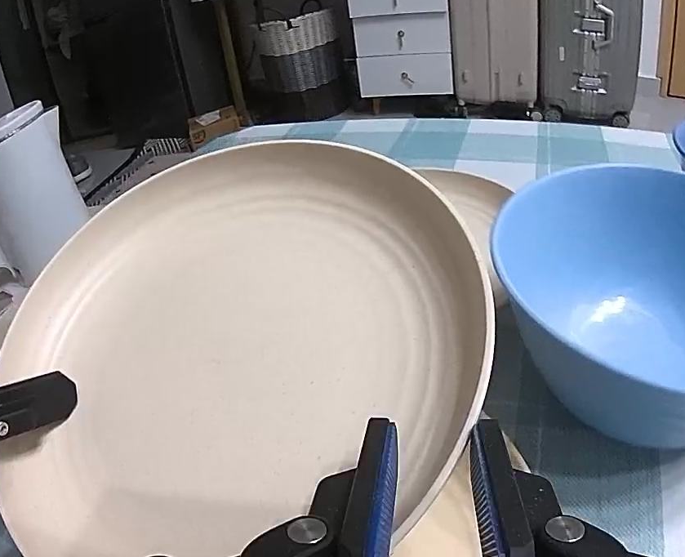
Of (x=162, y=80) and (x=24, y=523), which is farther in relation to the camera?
(x=162, y=80)

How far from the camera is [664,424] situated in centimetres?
16.0

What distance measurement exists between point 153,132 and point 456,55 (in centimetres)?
152.8

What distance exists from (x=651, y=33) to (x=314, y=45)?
1563 millimetres

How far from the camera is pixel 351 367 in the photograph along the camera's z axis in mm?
164

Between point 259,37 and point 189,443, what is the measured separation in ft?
6.855

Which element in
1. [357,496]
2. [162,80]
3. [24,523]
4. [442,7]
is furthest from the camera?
[162,80]

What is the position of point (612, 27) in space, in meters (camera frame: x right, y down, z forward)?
(0.935, -0.944, 1.464)

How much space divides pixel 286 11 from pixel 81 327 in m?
2.174

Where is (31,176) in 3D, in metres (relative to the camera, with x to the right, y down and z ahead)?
(-0.389, -0.128, 0.523)

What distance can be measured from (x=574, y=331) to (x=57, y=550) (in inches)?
11.26

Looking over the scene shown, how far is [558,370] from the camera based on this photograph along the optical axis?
190 mm

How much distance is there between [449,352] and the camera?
6.19 inches

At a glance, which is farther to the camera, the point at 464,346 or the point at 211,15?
the point at 211,15

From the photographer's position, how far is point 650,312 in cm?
27.3

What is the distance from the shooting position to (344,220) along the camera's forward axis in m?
0.210

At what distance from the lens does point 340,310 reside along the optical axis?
0.181m

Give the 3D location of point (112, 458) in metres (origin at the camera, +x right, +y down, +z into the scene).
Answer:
(-0.085, 0.062, 0.159)

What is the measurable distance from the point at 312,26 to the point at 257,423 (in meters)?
2.031

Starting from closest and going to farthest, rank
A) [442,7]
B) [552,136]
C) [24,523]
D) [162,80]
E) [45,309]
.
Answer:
[24,523], [45,309], [552,136], [442,7], [162,80]

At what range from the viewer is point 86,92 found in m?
2.407

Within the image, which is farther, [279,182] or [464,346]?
[279,182]

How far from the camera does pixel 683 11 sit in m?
1.702
